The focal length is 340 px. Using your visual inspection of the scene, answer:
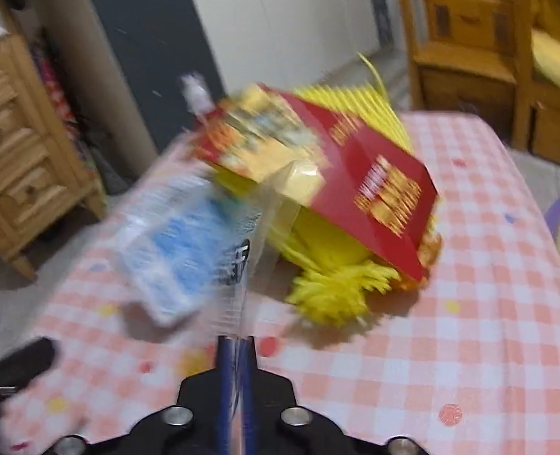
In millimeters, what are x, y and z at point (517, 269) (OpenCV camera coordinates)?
(171, 24, 201)

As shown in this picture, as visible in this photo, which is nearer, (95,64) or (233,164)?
(233,164)

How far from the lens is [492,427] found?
0.130 meters

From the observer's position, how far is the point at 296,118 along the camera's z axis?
216 millimetres

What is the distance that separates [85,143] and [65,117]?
5.89 inches

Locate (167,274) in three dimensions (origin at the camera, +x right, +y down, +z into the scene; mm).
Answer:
(-64, 26, 189)

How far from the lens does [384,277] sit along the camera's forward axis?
184mm

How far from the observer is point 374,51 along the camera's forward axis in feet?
7.023

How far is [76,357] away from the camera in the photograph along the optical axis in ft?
0.707

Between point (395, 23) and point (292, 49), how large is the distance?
4.272 ft

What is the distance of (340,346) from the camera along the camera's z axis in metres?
0.191

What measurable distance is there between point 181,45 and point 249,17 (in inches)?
15.10

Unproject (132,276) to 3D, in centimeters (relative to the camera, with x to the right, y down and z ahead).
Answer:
(-8.3, 2.7, 18.0)

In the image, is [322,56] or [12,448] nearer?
[12,448]

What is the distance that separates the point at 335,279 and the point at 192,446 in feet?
0.456

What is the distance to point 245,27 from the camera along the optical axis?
1.269 m

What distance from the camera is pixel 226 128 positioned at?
0.708 feet

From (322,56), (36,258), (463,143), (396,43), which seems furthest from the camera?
(396,43)

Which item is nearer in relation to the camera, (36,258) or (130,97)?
(130,97)

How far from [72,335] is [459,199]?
346 millimetres

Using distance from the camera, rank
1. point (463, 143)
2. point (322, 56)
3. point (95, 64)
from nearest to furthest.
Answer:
point (463, 143)
point (95, 64)
point (322, 56)

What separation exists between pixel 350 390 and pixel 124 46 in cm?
112.5

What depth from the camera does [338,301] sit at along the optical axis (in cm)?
18.6
